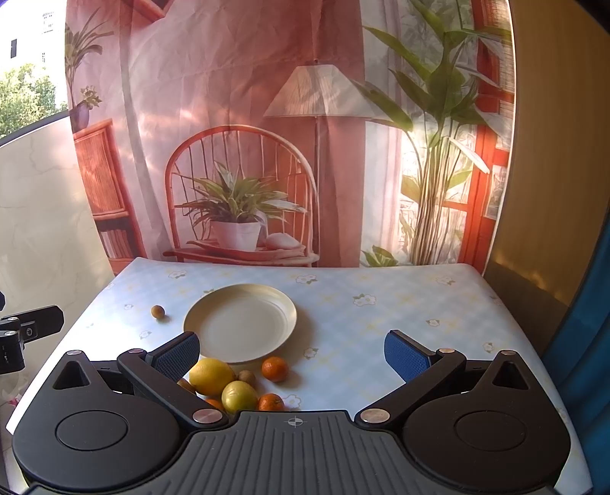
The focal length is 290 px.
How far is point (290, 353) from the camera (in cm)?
44.0
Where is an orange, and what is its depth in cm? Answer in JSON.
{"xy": [274, 368], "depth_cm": 38.0}
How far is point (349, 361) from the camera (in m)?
0.415
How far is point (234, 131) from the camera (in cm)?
59.7
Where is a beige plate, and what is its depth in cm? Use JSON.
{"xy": [242, 322], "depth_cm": 49.9}
